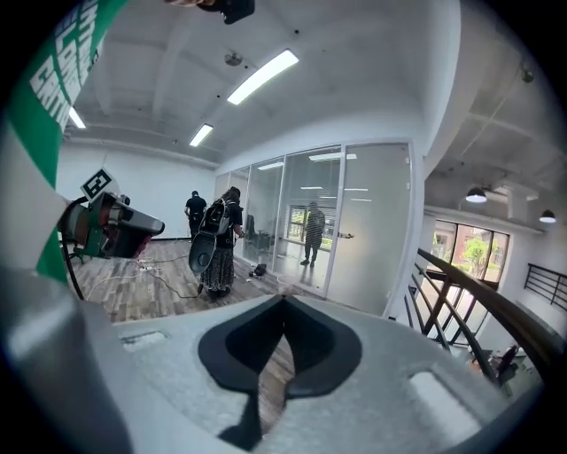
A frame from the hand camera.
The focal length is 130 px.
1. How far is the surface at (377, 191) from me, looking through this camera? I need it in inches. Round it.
Roughly 58 in.
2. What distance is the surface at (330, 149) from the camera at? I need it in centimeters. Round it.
It's 183 cm away.
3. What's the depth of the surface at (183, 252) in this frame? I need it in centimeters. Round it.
That's 283 cm.
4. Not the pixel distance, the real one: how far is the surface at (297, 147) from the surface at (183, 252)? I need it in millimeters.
It comes to 3492 mm.
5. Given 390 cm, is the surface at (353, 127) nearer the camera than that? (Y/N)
Y.
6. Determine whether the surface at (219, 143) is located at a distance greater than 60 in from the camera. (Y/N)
Y.
